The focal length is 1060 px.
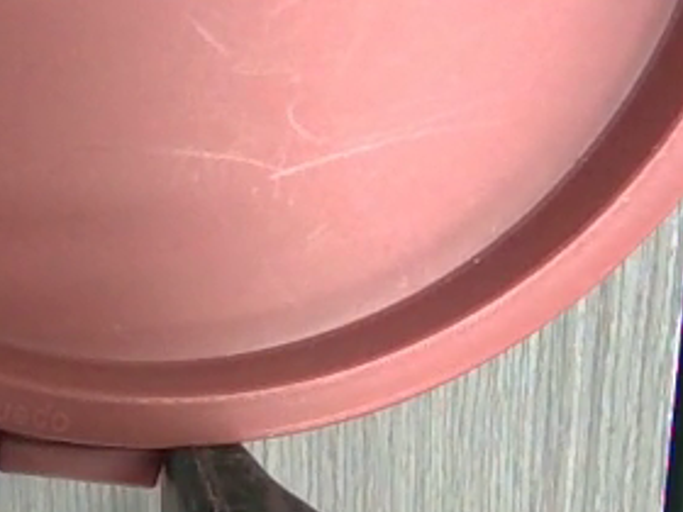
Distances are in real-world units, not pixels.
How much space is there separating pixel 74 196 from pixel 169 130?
1.4cm

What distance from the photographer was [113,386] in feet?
0.398

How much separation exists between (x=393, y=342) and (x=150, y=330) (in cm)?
2.9

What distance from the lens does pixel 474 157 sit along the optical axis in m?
0.133

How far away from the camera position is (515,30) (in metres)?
0.132

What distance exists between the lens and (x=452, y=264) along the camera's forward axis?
0.442 feet

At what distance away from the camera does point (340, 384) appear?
12.6cm

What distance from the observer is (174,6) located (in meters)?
0.122

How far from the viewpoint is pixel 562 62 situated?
0.134 meters

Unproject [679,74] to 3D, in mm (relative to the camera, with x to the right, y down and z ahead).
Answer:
(37, -21, 133)

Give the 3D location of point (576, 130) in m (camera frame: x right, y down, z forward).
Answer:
(0.027, -0.015, 0.136)

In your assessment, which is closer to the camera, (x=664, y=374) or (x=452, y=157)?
(x=452, y=157)

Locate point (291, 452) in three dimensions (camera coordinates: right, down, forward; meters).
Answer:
(-0.015, 0.057, 0.309)

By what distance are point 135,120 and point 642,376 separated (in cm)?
24.1

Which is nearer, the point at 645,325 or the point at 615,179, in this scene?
the point at 615,179

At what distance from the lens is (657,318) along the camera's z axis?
1.079 ft

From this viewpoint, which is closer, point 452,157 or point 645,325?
point 452,157

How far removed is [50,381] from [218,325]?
0.022 metres

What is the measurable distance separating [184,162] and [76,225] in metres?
0.015

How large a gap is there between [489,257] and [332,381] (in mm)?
25

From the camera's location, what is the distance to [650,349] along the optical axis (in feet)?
1.084
